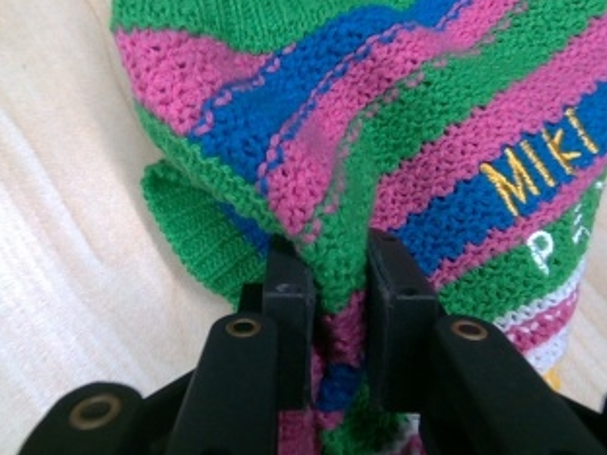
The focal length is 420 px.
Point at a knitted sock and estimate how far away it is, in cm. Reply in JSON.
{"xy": [409, 115], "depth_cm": 9.0}
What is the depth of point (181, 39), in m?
0.083
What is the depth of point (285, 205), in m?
0.081
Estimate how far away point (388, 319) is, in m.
0.071
